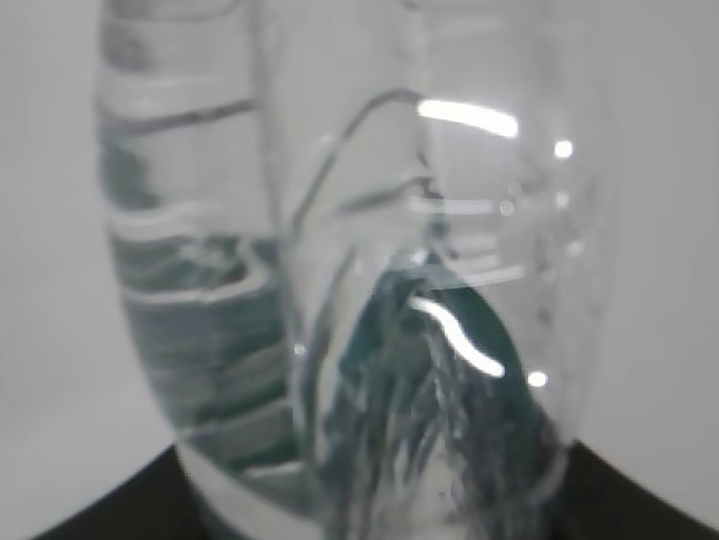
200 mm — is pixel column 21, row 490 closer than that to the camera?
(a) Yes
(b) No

(b) No

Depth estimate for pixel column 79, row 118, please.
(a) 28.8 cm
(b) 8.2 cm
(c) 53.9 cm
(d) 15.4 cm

(a) 28.8 cm

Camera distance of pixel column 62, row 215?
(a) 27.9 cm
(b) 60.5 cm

(a) 27.9 cm

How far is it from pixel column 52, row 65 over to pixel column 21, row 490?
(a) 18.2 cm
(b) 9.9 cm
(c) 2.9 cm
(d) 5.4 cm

(a) 18.2 cm

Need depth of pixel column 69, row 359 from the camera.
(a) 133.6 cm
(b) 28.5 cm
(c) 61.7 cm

(b) 28.5 cm

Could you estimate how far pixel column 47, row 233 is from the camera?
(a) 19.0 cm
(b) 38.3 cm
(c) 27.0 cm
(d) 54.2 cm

(c) 27.0 cm

